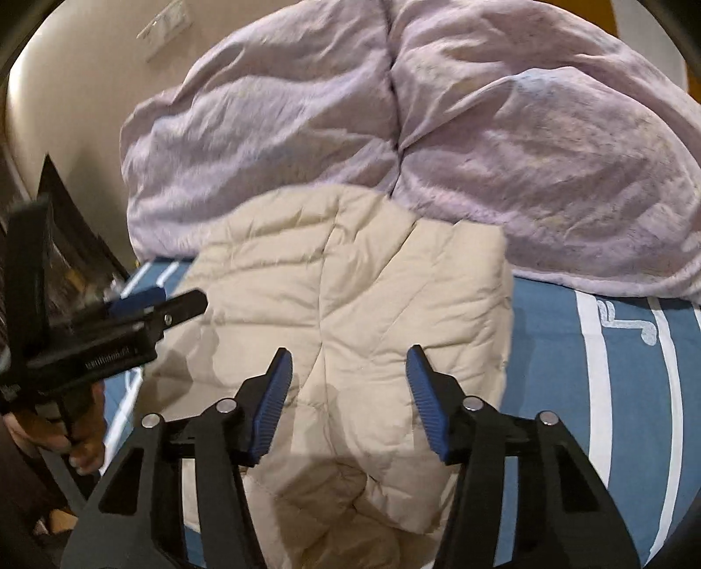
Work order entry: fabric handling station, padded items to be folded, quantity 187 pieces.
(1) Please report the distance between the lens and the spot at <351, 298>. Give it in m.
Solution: 0.165 meters
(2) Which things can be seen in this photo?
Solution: The photo shows a quilted padded item, a bunched-up cloth, a blue fabric surface with white stripes, black gripper parts and a person's hand.
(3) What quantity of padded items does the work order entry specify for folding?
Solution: The work order entry specifies 187 pieces.
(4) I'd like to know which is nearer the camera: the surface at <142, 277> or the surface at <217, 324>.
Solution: the surface at <217, 324>
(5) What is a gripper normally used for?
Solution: Grasping and holding objects.
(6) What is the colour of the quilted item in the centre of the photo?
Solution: The quilted item in the centre is beige.
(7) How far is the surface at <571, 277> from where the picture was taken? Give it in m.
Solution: 0.224 meters
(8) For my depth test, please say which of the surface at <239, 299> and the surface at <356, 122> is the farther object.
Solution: the surface at <356, 122>
